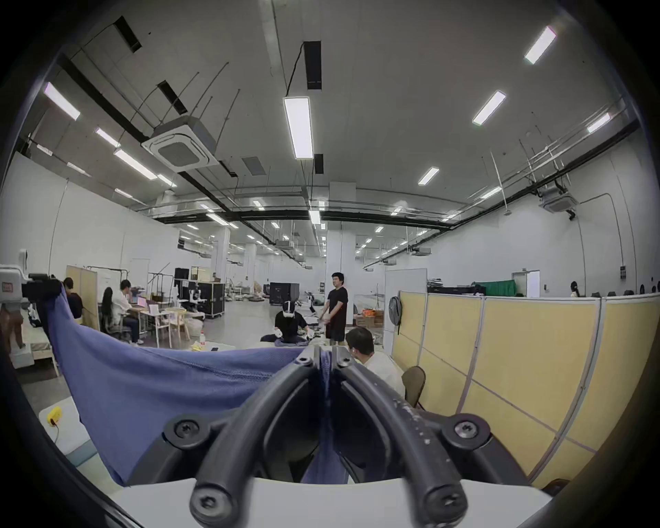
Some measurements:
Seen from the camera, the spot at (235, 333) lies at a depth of 4.66 m.
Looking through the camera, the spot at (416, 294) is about 2.53 m away.
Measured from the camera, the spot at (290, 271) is 7.92 m away.
